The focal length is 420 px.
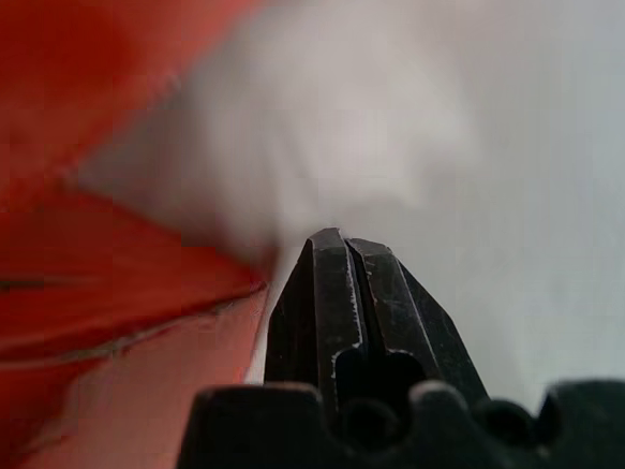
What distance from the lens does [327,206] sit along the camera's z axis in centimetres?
11.7

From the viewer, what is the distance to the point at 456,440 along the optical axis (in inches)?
2.08

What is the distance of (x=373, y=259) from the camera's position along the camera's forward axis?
3.11 inches

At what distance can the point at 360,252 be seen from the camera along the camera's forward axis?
0.081m

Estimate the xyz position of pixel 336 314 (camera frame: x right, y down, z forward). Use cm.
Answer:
(0.4, 1.2, 6.6)

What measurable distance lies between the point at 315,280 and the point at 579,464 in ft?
0.140

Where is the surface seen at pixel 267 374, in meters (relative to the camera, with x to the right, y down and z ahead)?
(-0.007, 0.022, 0.068)

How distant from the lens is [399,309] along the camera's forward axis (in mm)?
69

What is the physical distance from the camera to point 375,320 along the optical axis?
0.068m

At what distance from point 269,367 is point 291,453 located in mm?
19

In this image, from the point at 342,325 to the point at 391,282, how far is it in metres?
0.014

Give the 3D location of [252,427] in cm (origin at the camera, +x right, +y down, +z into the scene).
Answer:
(-0.7, 2.4, 5.3)

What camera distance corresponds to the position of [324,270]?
7.5 cm

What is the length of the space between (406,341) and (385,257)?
0.77 inches

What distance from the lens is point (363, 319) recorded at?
0.224 feet

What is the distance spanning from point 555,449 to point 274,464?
0.111ft

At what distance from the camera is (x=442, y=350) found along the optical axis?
6.5cm
